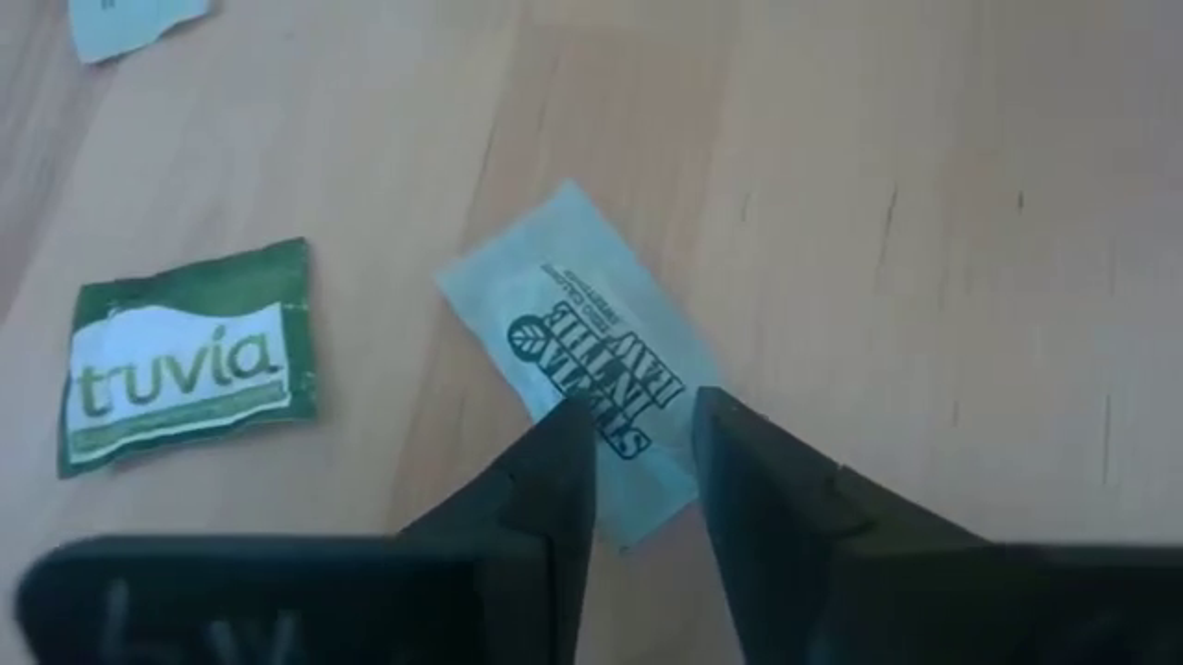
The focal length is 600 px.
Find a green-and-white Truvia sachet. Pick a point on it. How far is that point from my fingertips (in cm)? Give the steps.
Where the fingertips would meet: at (649, 432), depth ≈ 10.9 cm
Green-and-white Truvia sachet: at (191, 340), depth ≈ 11.3 cm
Ahead = object depth - fingertip depth = 11.3 - 10.9 = 0.4 cm
Right of the fingertips ≈ -8.7 cm
Down from the fingertips ≈ -1.7 cm
Total distance = √(ahead² + right² + down²) = √(0.4² + (-8.7)² + (-1.7)²) = 8.9 cm
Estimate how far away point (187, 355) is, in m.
0.113
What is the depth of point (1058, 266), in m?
0.104
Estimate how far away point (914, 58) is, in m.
0.115
